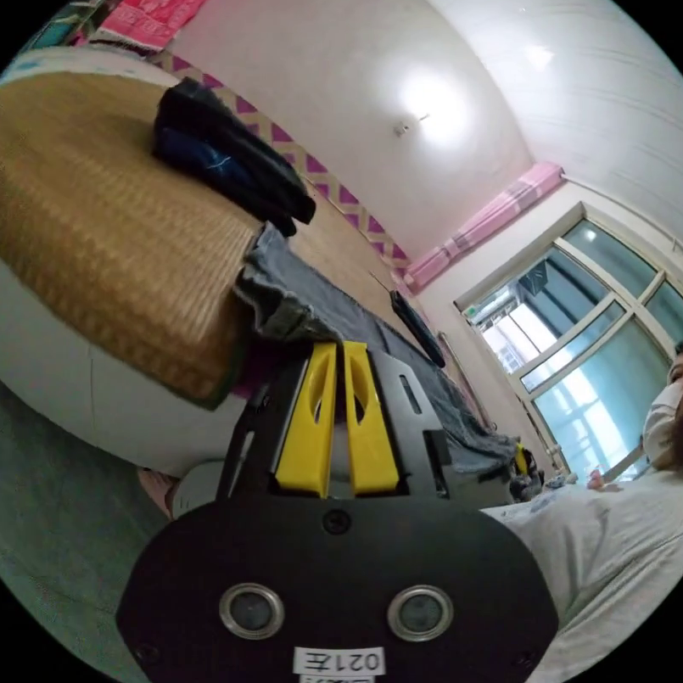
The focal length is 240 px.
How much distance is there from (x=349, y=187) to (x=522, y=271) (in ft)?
6.734

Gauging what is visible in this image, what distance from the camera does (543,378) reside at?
1633 mm

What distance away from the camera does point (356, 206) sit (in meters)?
2.288

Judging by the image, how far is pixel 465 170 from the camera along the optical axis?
199.7 centimetres

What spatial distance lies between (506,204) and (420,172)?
105.3 centimetres

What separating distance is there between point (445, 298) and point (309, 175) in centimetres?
190.2

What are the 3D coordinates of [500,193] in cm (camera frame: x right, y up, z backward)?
(190.1, 177.0, -214.2)

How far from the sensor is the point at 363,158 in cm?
191.0

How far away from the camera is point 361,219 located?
240.9 centimetres

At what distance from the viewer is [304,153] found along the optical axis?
1.779m

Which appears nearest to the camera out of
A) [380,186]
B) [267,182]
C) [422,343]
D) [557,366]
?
[267,182]

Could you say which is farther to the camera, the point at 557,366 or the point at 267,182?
the point at 557,366

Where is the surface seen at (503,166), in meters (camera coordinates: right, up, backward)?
(1.885, 2.037, -1.924)

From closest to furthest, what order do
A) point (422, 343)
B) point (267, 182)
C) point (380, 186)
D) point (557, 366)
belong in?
point (267, 182) < point (422, 343) < point (557, 366) < point (380, 186)

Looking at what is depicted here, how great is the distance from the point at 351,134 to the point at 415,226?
1258 millimetres

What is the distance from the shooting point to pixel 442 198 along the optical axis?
88.58 inches

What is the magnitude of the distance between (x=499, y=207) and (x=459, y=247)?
0.693 meters

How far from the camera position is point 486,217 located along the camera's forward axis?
2177mm

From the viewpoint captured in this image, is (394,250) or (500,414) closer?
(500,414)

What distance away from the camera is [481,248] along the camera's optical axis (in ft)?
7.638

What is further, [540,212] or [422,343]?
[540,212]

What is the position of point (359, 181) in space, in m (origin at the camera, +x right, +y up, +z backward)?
(0.172, 1.614, -2.095)

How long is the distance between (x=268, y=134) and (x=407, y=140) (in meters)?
1.326
